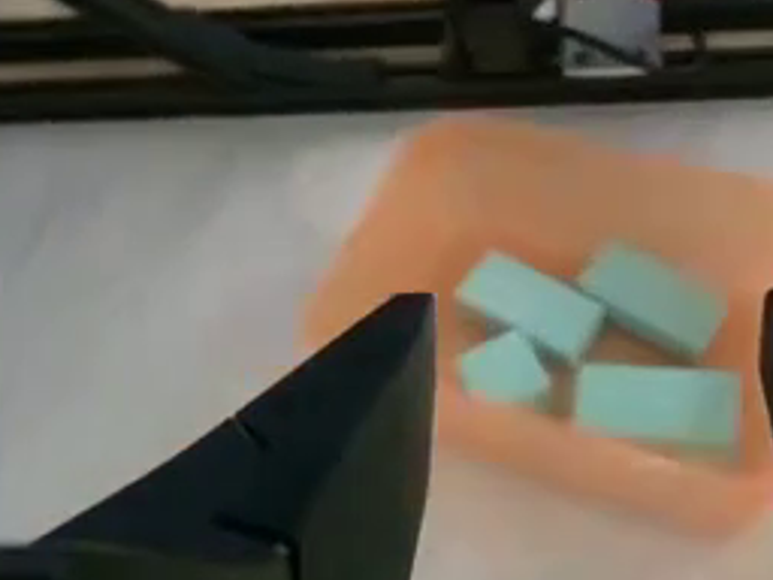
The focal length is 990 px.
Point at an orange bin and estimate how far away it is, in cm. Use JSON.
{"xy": [505, 185], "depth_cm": 44.4}
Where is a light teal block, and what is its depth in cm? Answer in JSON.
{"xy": [665, 306], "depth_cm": 41.7}
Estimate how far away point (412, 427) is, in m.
0.085
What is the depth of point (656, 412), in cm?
36.9
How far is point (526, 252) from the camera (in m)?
0.454
